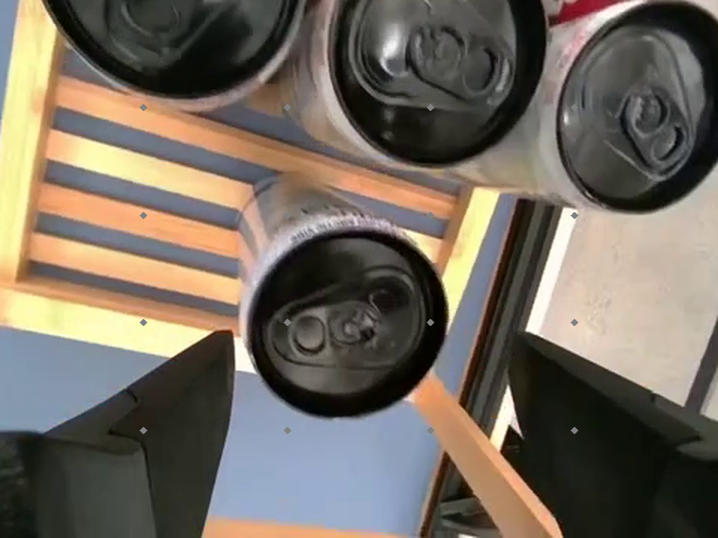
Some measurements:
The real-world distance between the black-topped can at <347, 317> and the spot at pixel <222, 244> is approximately 6.2 inches.
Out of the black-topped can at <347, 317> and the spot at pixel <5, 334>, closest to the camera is the black-topped can at <347, 317>.
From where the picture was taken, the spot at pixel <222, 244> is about 10.2 inches away.
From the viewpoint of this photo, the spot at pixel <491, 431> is 12.7 inches away.
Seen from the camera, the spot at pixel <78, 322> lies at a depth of 8.6 inches.
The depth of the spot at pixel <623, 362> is 50.3 inches.
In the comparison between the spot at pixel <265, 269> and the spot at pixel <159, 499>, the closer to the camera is the spot at pixel <159, 499>.
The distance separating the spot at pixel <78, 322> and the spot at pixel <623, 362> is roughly 53.1 inches.
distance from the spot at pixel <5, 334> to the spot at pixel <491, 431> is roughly 11.5 inches
